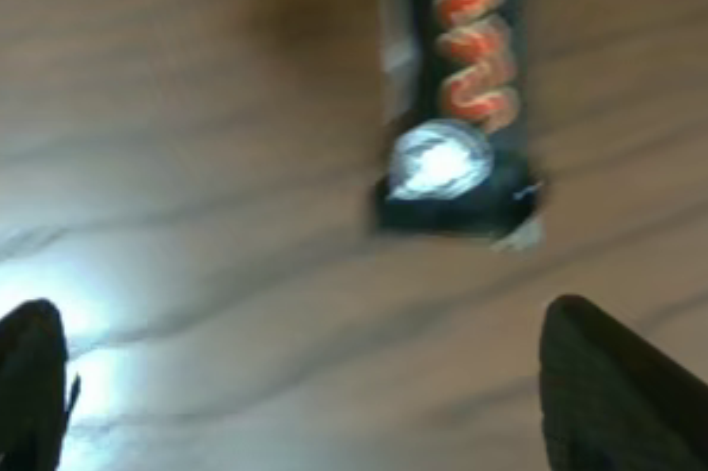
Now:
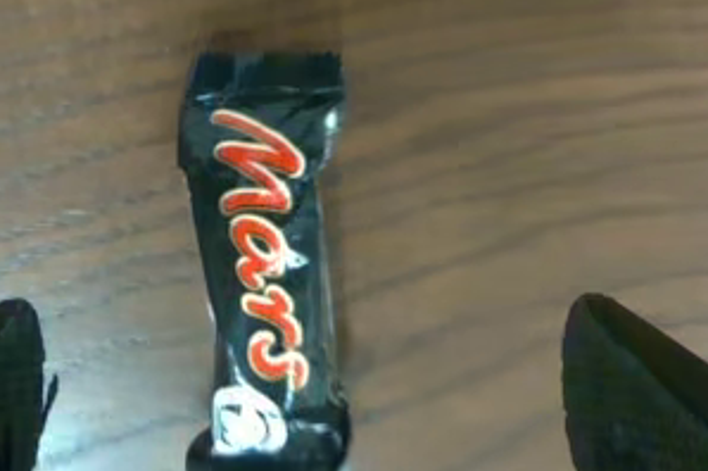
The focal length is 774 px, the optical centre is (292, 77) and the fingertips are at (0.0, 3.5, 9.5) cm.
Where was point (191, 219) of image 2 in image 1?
out of view
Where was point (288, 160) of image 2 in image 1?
out of view
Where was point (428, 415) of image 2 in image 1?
[609, 180]
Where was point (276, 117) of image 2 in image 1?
out of view
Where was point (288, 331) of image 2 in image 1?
[490, 71]
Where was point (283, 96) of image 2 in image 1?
out of view
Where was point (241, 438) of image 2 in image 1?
[423, 183]
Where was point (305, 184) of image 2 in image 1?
out of view
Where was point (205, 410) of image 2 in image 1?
[382, 160]
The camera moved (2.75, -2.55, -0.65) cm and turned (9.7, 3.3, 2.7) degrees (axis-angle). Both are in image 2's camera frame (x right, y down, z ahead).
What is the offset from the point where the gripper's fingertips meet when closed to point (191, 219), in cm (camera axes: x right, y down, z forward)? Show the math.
In image 1: out of view, so can't triangulate
Estimated depth ≈ 15.8 cm
Right of the camera = (x − centre x) × depth / focal length = (191 − 292) × 15.8 / 774 = -2.1 cm
Down from the camera = (y − centre y) × depth / focal length = (219 − 77) × 15.8 / 774 = 2.9 cm
Offset = (right, down, depth) − fingertips = (-2.1, 2.9, 15.8) − (0.0, 3.5, 9.5) = (-2.1, -0.6, 6.3) cm
Is that point where the fingertips would close? no
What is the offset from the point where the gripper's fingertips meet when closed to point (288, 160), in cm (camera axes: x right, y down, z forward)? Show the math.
In image 1: out of view, so can't triangulate
Estimated depth ≈ 14.2 cm
Right of the camera = (x − centre x) × depth / focal length = (288 − 292) × 14.2 / 774 = -0.1 cm
Down from the camera = (y − centre y) × depth / focal length = (160 − 77) × 14.2 / 774 = 1.5 cm
Offset = (right, down, depth) − fingertips = (-0.1, 1.5, 14.2) − (0.0, 3.5, 9.5) = (-0.1, -2.0, 4.7) cm
Is that point where the fingertips would close? no
